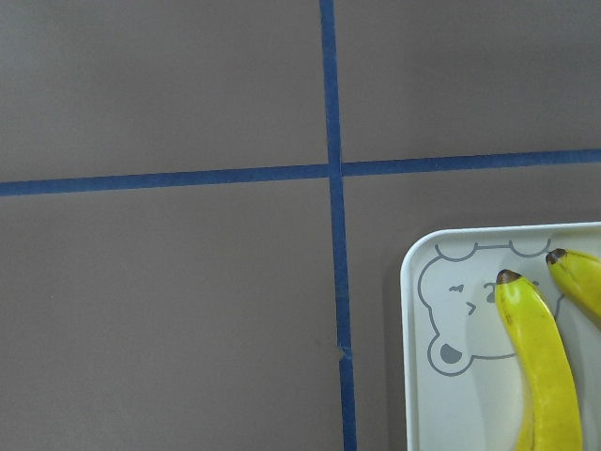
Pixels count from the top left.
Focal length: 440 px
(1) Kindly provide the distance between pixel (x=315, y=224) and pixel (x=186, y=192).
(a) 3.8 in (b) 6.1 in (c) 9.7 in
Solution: (a)
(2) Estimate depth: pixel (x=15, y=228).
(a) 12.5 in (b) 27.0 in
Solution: (a)
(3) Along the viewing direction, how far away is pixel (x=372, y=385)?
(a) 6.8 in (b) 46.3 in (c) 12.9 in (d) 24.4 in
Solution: (c)
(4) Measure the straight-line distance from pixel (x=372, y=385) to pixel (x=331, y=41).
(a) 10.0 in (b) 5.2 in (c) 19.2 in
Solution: (a)
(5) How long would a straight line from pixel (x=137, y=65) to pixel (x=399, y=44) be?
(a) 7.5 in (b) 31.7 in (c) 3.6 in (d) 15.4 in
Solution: (a)
